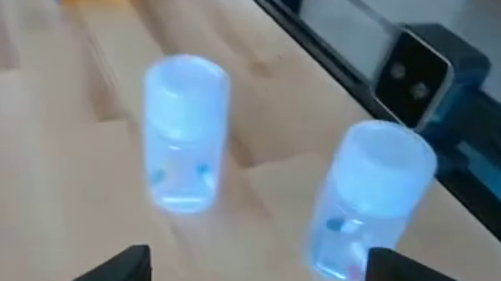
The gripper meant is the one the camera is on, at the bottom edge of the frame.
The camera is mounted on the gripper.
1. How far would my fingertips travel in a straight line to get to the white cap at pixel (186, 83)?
about 0.090 meters
